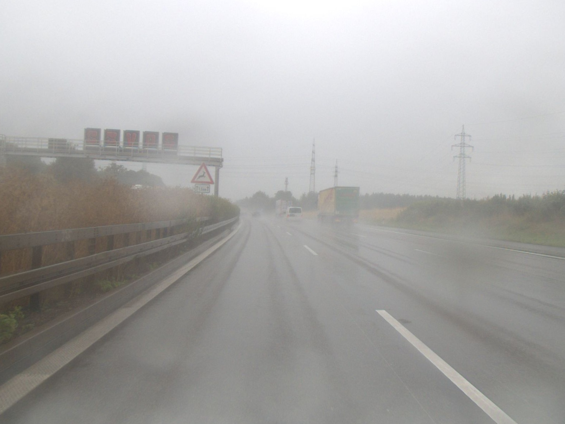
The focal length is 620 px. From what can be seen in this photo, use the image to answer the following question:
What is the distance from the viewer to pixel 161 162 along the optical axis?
1190 inches

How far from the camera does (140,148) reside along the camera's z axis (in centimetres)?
2992

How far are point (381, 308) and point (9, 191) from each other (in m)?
5.52

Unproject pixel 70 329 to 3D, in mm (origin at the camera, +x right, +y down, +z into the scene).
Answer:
(-2575, 1356, 7522)

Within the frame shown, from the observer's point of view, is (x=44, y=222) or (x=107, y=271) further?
(x=107, y=271)

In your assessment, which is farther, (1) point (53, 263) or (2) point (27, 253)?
(1) point (53, 263)

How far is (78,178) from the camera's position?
512 inches

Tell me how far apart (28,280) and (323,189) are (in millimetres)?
55379

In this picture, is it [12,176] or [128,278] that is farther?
[128,278]

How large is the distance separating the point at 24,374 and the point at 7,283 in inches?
62.2

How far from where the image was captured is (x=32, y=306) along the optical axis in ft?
28.1

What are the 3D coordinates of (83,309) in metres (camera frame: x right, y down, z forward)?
(-2.71, 1.26, 8.43)

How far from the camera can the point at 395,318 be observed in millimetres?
8649

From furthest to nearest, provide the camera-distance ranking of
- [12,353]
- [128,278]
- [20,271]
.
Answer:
1. [128,278]
2. [20,271]
3. [12,353]

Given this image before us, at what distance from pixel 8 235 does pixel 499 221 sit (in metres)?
44.5

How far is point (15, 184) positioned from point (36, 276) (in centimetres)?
113

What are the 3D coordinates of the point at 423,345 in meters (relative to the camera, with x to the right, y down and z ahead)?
(1.59, 1.44, 6.99)

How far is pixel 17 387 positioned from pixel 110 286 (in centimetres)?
530

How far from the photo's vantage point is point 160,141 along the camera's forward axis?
30065mm

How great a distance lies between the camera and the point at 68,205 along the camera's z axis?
9470 millimetres

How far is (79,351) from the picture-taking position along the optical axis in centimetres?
666

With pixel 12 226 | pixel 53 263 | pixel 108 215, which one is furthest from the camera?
pixel 108 215

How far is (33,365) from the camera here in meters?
5.93
